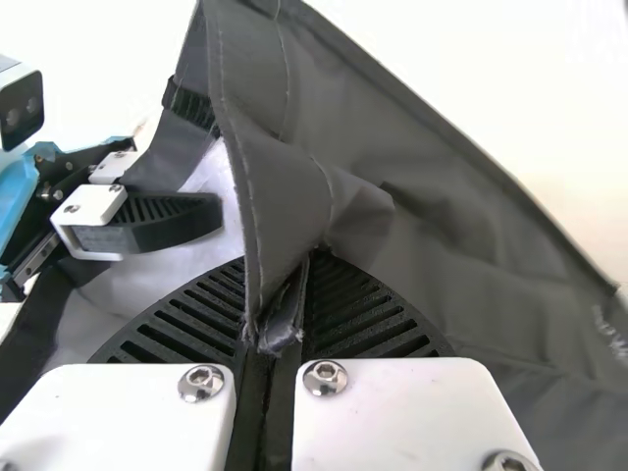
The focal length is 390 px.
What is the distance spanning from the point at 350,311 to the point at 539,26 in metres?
0.403

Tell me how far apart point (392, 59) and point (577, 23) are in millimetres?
188

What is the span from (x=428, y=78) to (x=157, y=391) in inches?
19.18

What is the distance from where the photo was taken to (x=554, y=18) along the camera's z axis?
13.85 inches

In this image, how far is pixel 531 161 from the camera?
1.683 feet

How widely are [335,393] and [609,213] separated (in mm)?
479

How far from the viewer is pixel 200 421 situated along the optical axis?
0.060 m

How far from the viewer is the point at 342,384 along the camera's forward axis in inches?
2.57

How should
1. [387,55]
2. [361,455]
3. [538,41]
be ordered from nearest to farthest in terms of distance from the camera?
[361,455], [538,41], [387,55]

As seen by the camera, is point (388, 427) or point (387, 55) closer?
point (388, 427)

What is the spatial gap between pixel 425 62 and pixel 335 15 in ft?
0.389

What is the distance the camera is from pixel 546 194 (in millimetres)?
481

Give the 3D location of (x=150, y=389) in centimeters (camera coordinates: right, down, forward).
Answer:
(-2.8, 2.6, 6.5)

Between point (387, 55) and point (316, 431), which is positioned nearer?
point (316, 431)

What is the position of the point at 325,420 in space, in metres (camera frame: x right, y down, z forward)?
(0.002, 0.029, 0.060)

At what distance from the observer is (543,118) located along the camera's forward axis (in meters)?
0.449

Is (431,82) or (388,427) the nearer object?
(388,427)

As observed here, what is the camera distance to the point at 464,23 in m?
0.389

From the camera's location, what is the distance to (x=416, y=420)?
0.197ft

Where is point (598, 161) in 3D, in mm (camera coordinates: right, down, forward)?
(341, -88, 459)

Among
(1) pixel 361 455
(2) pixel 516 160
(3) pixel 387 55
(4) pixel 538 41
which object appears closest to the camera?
(1) pixel 361 455

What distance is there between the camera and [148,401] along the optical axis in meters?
0.063
